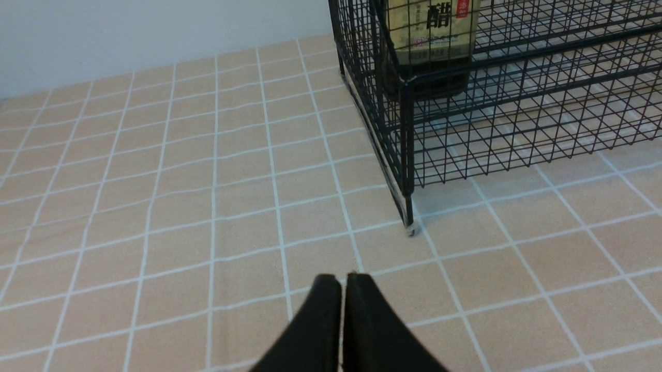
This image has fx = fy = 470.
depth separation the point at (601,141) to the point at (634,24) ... 12 cm
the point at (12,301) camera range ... 32 cm
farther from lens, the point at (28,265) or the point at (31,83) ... the point at (31,83)
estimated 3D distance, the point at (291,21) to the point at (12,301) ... 40 cm
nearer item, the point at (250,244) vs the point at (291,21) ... the point at (250,244)
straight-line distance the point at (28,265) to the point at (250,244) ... 17 cm
